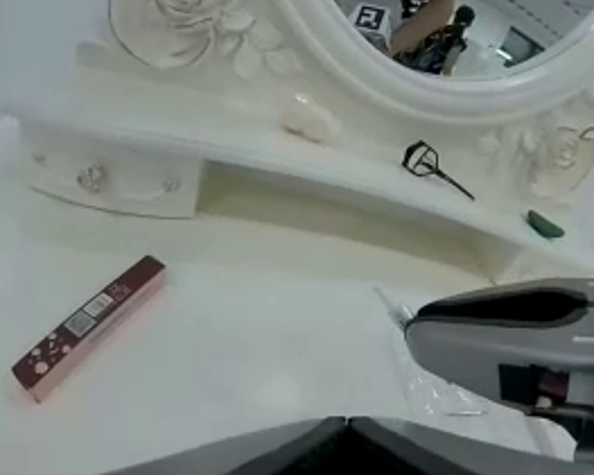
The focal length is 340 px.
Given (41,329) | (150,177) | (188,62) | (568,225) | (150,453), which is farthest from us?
(568,225)

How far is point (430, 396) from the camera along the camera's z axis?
247mm

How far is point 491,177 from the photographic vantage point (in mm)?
431

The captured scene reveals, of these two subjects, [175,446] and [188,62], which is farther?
[188,62]

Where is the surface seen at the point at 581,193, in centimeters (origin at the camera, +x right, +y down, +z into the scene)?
(46.2, -7.9, 44.6)

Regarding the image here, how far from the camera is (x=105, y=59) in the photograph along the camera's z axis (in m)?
0.326

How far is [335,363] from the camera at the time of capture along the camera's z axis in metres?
0.252

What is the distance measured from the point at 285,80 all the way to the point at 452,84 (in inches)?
7.57

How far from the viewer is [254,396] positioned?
0.213m

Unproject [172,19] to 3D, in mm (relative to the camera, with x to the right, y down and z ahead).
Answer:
(-125, -213, 302)

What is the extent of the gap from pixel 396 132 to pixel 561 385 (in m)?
0.339

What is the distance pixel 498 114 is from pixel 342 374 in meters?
0.354

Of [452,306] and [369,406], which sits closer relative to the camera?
[452,306]

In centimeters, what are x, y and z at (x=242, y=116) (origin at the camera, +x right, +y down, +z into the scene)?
(-5.7, -12.3, 34.2)

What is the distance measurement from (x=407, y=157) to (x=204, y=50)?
0.245 meters

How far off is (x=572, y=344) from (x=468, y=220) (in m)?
0.254

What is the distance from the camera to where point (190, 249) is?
305mm

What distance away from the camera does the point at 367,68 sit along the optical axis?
33.7cm

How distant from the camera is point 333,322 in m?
0.285

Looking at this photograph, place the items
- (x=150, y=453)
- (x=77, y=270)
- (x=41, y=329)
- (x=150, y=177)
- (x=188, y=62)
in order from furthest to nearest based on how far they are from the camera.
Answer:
(x=188, y=62) → (x=150, y=177) → (x=77, y=270) → (x=41, y=329) → (x=150, y=453)

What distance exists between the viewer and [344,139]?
0.372 m

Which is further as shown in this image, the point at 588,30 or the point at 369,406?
the point at 588,30
